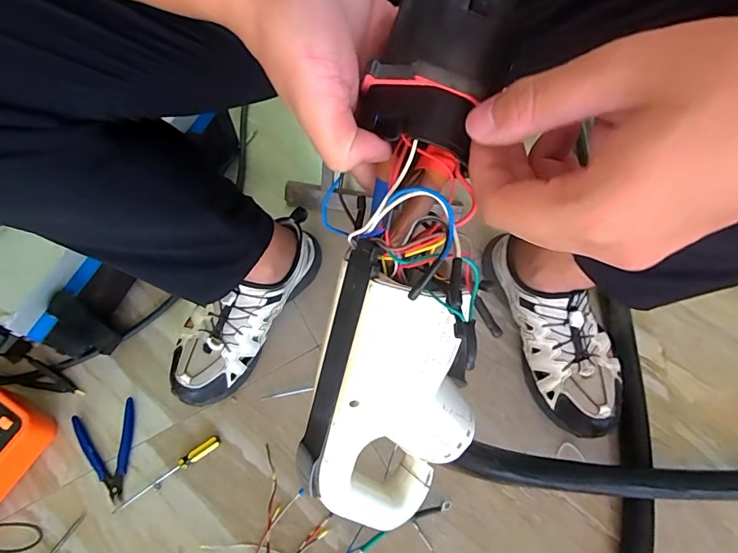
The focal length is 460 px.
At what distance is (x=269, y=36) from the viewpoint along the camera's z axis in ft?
0.64

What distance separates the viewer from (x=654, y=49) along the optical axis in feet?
0.52

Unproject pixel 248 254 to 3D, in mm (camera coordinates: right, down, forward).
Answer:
(-131, -23, 484)

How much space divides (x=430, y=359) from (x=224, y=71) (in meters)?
0.25

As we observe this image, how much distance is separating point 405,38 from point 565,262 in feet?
1.15

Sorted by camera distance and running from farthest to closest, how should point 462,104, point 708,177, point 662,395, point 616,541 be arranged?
point 662,395
point 616,541
point 462,104
point 708,177

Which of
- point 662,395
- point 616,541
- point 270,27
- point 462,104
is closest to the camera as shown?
point 270,27

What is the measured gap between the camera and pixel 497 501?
55.7 centimetres

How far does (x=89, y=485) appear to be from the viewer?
551mm

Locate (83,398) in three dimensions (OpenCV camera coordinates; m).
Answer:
(-0.386, 0.165, 0.589)

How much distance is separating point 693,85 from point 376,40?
0.514ft

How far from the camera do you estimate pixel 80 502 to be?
54.3 cm

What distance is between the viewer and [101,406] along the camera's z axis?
58.5 cm

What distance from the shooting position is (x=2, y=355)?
61.3 cm

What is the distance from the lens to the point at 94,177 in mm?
300

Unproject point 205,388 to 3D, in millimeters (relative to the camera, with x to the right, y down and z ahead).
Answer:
(-204, 140, 554)

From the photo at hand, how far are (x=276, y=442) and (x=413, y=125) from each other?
1.572ft

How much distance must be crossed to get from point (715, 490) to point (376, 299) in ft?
1.76

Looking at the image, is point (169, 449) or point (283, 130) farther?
point (283, 130)

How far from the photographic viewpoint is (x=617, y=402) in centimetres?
57.2

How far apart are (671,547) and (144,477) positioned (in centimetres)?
62.8

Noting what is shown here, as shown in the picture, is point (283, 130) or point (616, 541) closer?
point (616, 541)

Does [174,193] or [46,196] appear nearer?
[46,196]
